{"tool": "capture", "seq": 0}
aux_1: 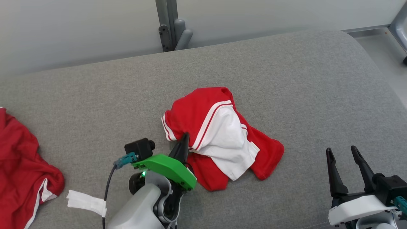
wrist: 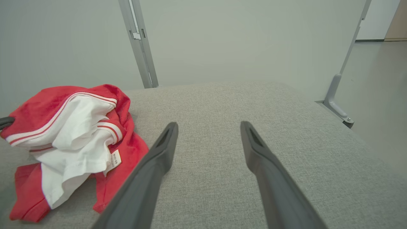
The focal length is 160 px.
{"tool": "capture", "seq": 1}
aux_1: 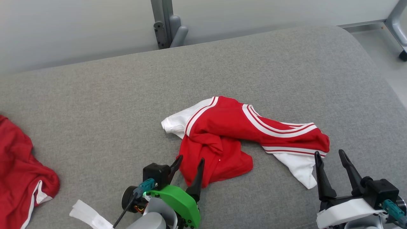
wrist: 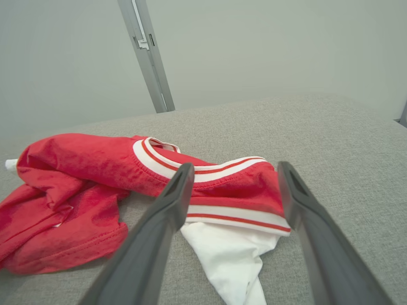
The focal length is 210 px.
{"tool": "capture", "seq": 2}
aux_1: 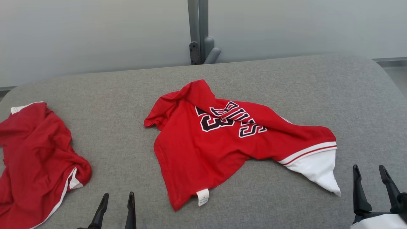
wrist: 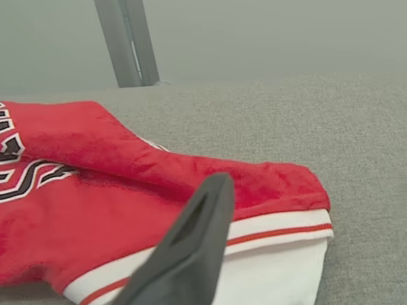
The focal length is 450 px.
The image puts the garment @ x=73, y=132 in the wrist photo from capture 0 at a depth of eighteen centimetres.
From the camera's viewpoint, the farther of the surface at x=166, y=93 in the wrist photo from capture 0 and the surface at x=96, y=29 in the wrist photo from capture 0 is the surface at x=96, y=29 in the wrist photo from capture 0.
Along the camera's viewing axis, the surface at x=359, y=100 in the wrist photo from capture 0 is one hundred two centimetres out.
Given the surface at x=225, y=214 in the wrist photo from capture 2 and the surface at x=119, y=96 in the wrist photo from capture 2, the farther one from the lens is the surface at x=119, y=96 in the wrist photo from capture 2.
